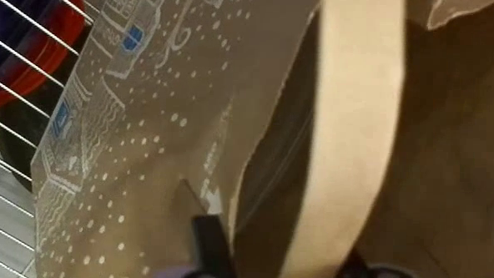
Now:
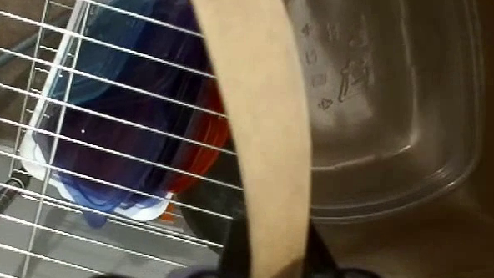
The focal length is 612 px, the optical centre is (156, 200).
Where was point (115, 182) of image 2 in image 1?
out of view
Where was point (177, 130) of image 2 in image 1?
[10, 41]
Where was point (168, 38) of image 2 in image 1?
out of view
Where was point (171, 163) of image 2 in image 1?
out of view
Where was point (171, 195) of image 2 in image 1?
out of view
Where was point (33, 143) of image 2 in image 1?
out of view
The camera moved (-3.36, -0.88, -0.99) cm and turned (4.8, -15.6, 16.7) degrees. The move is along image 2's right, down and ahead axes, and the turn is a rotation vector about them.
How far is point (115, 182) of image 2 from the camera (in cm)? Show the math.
In image 1: out of view, so can't triangulate
Estimated depth ≈ 73.1 cm
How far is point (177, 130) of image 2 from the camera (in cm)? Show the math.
In image 1: (10, 41)
Lens distortion: small
Corrected for the turn = (10, 41) rotated by (-4.8, 15.6, -16.7) degrees = (148, 121)
Shift in x = 148 - 177 = -29 px
Pixels from centre = 148 - 156 = -8 px
Depth = (focal length * move right - pixels from centre * move ahead) / shift = (612 * (-3.36) - (-8) * (-0.99)) / (-29) = (-2056.32 - 7.92) / (-29) = -2064.24 / (-29) = 71.2 cm
